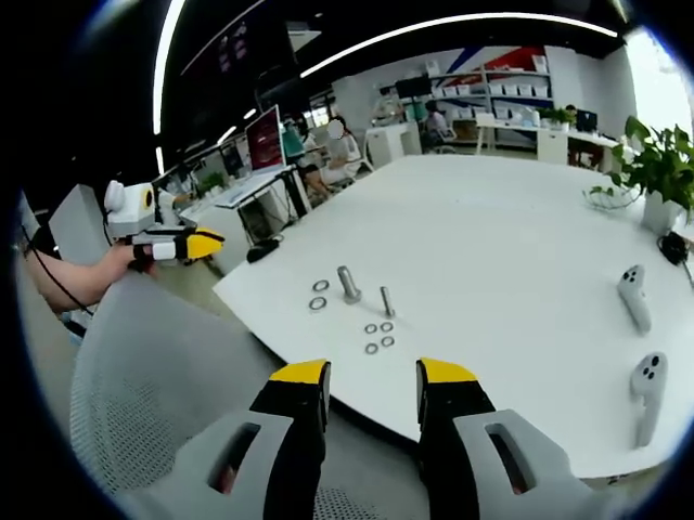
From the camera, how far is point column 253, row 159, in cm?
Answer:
In camera coordinates, point column 253, row 159 has a depth of 90.1 cm.
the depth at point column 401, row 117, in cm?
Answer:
The depth of point column 401, row 117 is 414.4 cm.
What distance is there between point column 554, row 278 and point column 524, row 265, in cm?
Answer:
A straight line from point column 554, row 278 to point column 524, row 265 would be 6.6 cm long.
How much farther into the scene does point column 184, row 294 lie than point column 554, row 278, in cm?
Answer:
Point column 184, row 294 sits deeper in the scene than point column 554, row 278, by 203.3 cm.
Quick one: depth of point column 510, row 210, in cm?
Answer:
The image puts point column 510, row 210 at a depth of 49.9 cm.
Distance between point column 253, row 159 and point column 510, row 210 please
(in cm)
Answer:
The segment joining point column 253, row 159 and point column 510, row 210 has a length of 103.3 cm.
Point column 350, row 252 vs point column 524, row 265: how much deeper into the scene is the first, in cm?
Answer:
The range offset of point column 350, row 252 beyond point column 524, row 265 is 18.0 cm.
